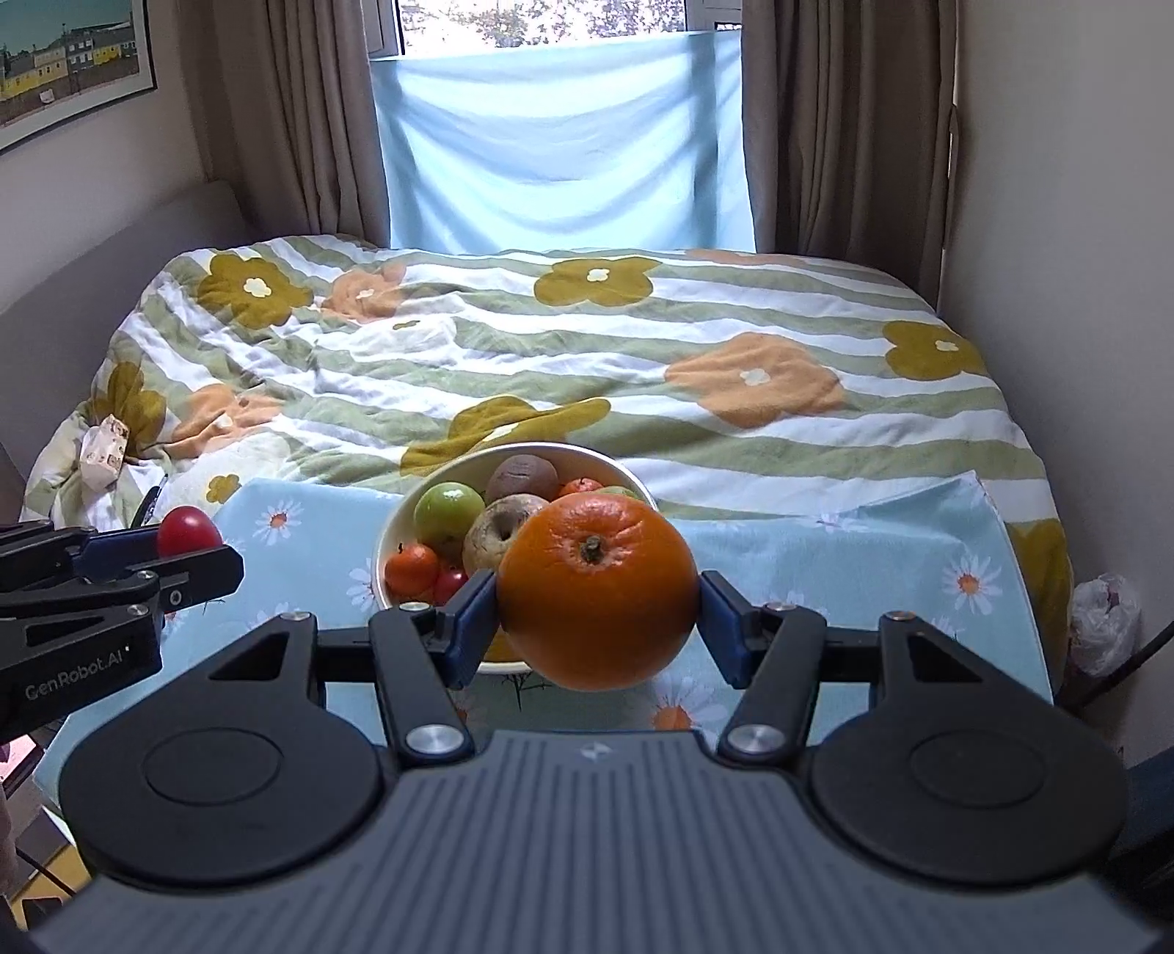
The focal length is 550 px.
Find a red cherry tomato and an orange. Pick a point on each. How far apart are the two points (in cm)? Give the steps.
Red cherry tomato: at (185, 531), depth ≈ 16.1 cm
Orange: at (596, 577), depth ≈ 11.8 cm
Gap in the image plane ≈ 15.3 cm
Depth gap = 16.1 - 11.8 = 4.3 cm
Total distance = √(gap in the image plane² + depth gap²) = √(15.3² + 4.3²) = 15.9 cm
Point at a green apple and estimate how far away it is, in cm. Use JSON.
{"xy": [446, 511], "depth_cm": 36.1}
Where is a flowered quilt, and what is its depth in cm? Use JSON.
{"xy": [756, 385], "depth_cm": 82.8}
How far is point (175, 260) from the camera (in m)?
1.03
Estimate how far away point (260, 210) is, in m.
1.41
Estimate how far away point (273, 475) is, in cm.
77.6
